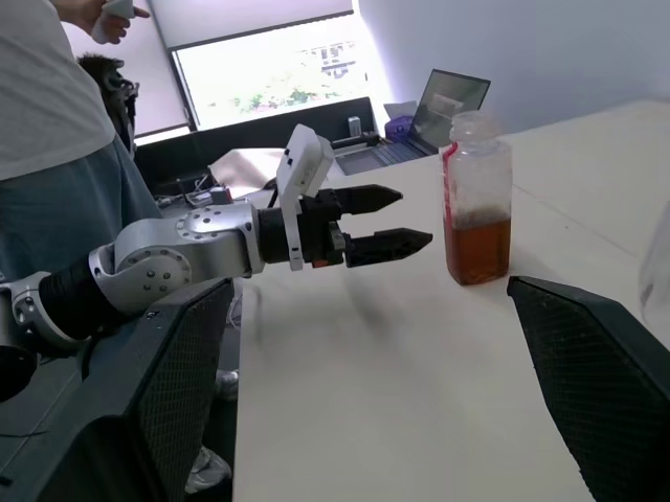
The direct distance between the person at (52, 116) and the bottle at (478, 200) works out to 80.0 cm.
The camera sees the person at (52, 116) at a depth of 76.9 cm.
Seen from the camera, the laptop at (452, 94) lies at a depth of 92.6 cm.
When pixel (172, 310) and the bottle at (478, 200) are compared by camera distance, the farther is the bottle at (478, 200).
